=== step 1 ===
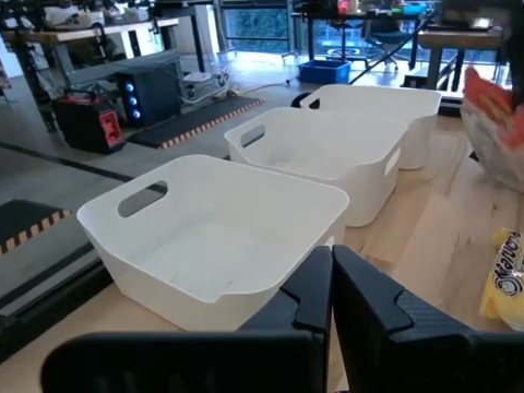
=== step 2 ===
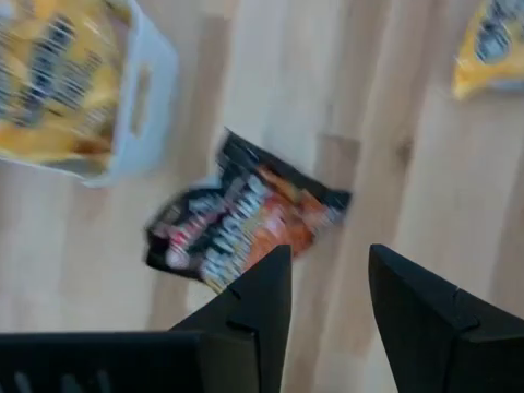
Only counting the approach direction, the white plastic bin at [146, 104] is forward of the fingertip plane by 18.1 cm.
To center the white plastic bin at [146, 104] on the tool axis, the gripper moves 12.6 cm to the left and 3.2 cm up.
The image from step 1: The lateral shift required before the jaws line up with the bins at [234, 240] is 7.5 cm to the left.
